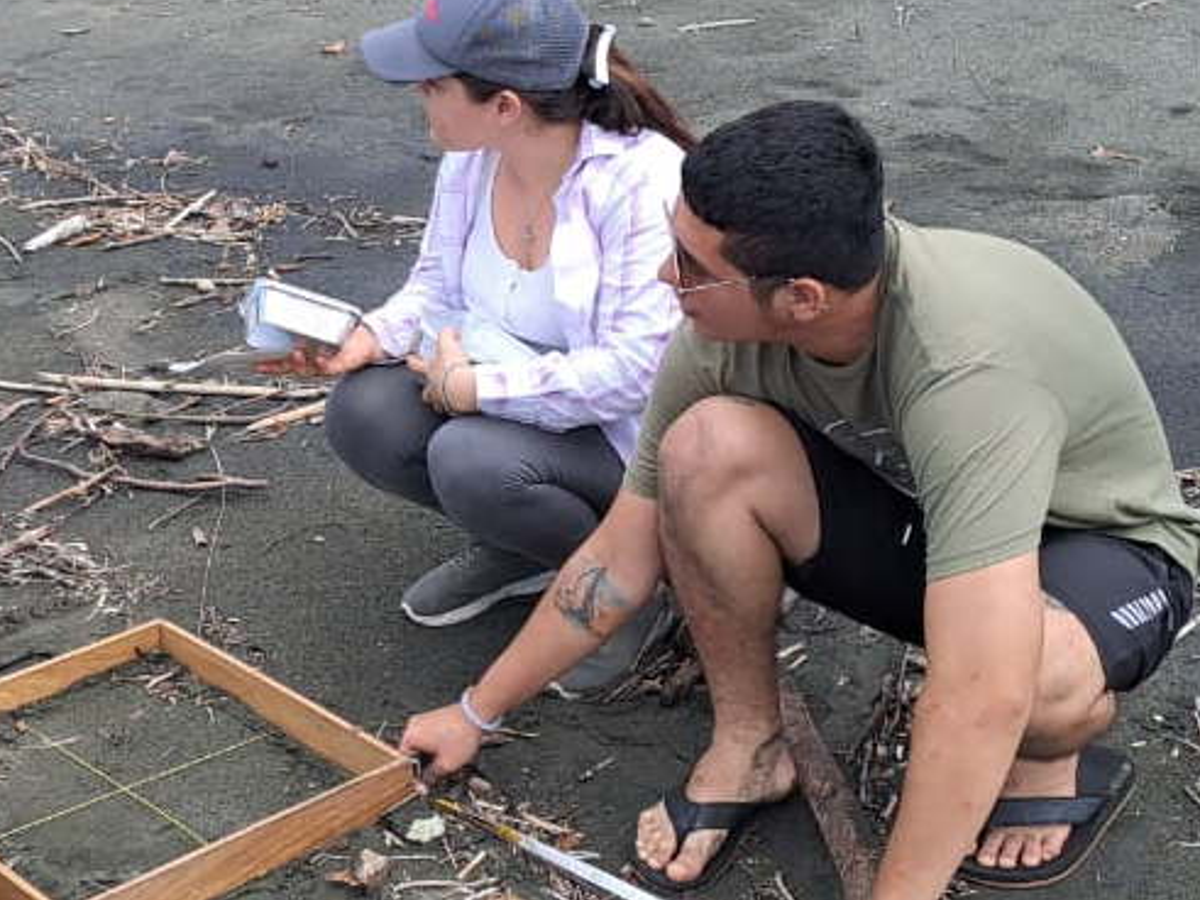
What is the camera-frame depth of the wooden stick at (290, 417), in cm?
493.4
